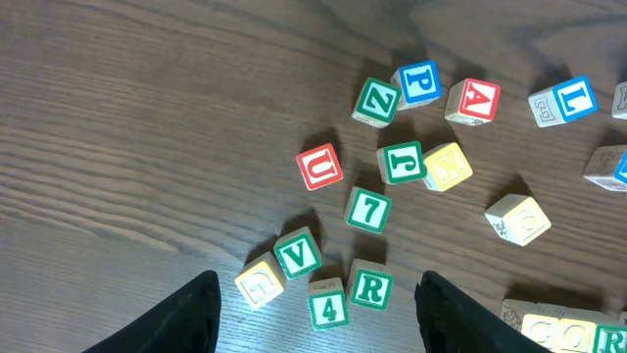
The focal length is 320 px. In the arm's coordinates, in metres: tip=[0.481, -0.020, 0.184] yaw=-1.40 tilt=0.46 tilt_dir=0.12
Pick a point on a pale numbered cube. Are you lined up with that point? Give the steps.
Pale numbered cube: at (260, 280)
Going straight down, the gripper lands at: (308, 216)
Gap right in the image ≈ -0.039 m
Gap up in the image ≈ -0.049 m
Image right, in the arm's axes = (cos(yaw), sin(yaw)) = (cos(-1.40), sin(-1.40)) = (0.170, -0.985)
Image up, in the arm's axes = (-sin(yaw), cos(yaw)) = (0.985, 0.170)
Move = gap right × image right + gap up × image up = -0.039 × (0.170, -0.985) + (-0.049) × (0.985, 0.170) = (-0.055, 0.030) m
New position = tip + move = (0.481, -0.020) + (-0.055, 0.030) = (0.426, 0.010) m
Length of the move = √((-0.055)² + 0.030²) = 0.063 m
Lined up (within 0.02 m)? 0.063 ≥ 0.02, so no
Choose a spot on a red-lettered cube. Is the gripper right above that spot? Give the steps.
Red-lettered cube: at (318, 165)
Going straight down, the gripper lands at: (308, 216)
Gap right in the image ≈ 0.008 m
Gap up in the image ≈ 0.044 m
Image right, in the arm's axes = (cos(yaw), sin(yaw)) = (cos(-1.40), sin(-1.40)) = (0.170, -0.985)
Image up, in the arm's axes = (-sin(yaw), cos(yaw)) = (0.985, 0.170)
Move = gap right × image right + gap up × image up = 0.008 × (0.170, -0.985) + 0.044 × (0.985, 0.170) = (0.045, 0.000) m
New position = tip + move = (0.481, -0.020) + (0.045, 0.000) = (0.526, -0.020) m
Length of the move = √(0.045² + 0.000²) = 0.045 m
Lined up (within 0.02 m)? 0.045 ≥ 0.02, so no
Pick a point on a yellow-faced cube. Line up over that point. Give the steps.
Yellow-faced cube: at (449, 171)
Going straight down, the gripper lands at: (308, 216)
Gap right in the image ≈ 0.112 m
Gap up in the image ≈ 0.041 m
Image right, in the arm's axes = (cos(yaw), sin(yaw)) = (cos(-1.40), sin(-1.40)) = (0.170, -0.985)
Image up, in the arm's axes = (-sin(yaw), cos(yaw)) = (0.985, 0.170)
Move = gap right × image right + gap up × image up = 0.112 × (0.170, -0.985) + 0.041 × (0.985, 0.170) = (0.059, -0.103) m
New position = tip + move = (0.481, -0.020) + (0.059, -0.103) = (0.540, -0.123) m
Length of the move = √(0.059² + (-0.103)²) = 0.119 m
Lined up before moving (within 0.02 m)? 0.119 ≥ 0.02, so no
